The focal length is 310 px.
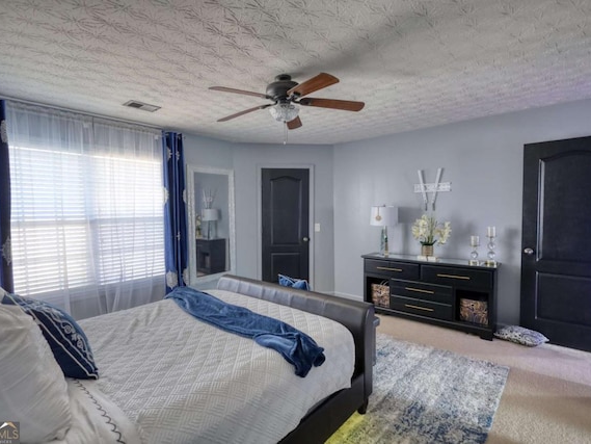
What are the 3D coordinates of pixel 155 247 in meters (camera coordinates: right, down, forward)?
(-1.77, 0.33, 3.89)

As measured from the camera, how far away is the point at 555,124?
333 cm

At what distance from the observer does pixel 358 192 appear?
15.8 ft

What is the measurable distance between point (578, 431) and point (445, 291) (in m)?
1.72

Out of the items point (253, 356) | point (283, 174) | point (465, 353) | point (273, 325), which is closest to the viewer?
point (253, 356)

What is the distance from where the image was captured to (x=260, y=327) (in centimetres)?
200

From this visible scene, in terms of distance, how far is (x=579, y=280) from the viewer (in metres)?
3.16

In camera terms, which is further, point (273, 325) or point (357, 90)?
point (357, 90)

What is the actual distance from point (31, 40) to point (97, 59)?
1.15 ft

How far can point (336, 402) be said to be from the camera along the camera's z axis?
6.12 feet

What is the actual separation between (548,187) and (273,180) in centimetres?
334

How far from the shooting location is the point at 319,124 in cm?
378

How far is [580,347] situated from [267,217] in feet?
12.7

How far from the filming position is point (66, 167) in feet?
10.3

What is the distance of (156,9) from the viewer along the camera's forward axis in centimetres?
159

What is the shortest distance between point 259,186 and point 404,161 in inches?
83.9

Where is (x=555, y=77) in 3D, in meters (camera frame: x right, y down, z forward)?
(2.07, -1.16, 2.58)

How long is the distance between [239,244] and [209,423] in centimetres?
360

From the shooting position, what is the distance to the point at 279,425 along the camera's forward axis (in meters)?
1.48

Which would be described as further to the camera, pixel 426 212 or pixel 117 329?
pixel 426 212

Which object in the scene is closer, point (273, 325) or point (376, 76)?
point (273, 325)

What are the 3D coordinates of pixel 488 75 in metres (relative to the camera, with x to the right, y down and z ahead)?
(1.51, -1.15, 2.51)

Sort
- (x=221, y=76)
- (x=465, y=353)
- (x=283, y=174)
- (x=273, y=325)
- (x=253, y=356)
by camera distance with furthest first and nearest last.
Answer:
(x=283, y=174) > (x=465, y=353) > (x=221, y=76) > (x=273, y=325) > (x=253, y=356)
